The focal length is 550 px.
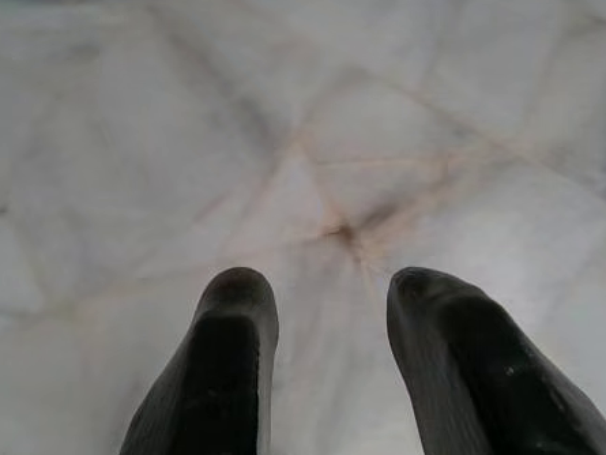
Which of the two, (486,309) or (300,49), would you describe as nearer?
(486,309)

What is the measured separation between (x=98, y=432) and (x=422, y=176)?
526 mm

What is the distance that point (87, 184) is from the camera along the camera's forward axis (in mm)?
756

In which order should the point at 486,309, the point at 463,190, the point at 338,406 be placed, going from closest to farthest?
the point at 486,309, the point at 338,406, the point at 463,190

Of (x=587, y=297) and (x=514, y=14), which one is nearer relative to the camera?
(x=587, y=297)

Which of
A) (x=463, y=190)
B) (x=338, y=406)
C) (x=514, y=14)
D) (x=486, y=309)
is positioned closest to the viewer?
(x=486, y=309)

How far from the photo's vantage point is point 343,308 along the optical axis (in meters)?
0.69

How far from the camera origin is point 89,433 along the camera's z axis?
24.77 inches

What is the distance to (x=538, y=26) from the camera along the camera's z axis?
858mm

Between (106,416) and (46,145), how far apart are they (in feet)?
1.31

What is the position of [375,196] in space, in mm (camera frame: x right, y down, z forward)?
(95, -40, 743)

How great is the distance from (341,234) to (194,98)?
0.974 feet

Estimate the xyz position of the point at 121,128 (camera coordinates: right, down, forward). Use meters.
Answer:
(-0.262, -0.142, 0.789)

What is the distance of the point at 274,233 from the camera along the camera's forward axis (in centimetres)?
71.9

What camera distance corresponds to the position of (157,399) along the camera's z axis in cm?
6.5

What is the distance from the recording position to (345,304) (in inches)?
27.25

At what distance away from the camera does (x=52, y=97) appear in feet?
2.65

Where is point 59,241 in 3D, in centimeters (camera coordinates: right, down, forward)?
(-32.6, 1.9, 71.8)

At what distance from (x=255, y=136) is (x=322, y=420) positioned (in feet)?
1.28

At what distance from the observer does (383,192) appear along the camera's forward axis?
2.446 feet

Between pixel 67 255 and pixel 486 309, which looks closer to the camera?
pixel 486 309

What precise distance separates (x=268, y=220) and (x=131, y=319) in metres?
0.22

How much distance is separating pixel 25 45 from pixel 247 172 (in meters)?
0.41
